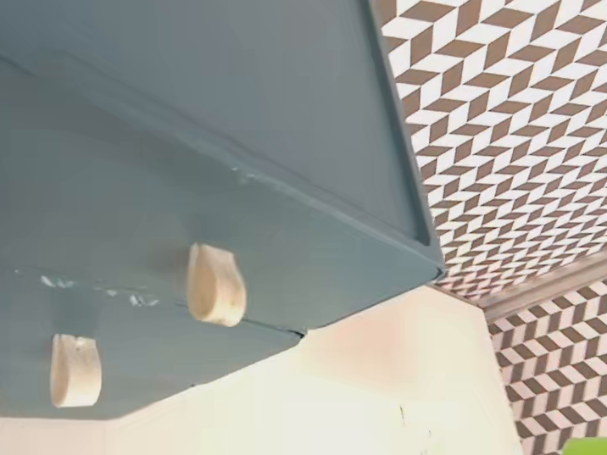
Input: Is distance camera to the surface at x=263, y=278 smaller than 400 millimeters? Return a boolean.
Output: true
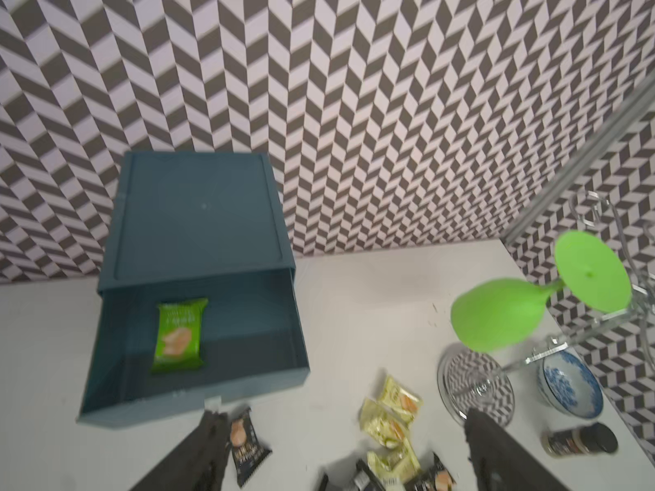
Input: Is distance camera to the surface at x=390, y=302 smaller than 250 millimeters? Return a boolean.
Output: false
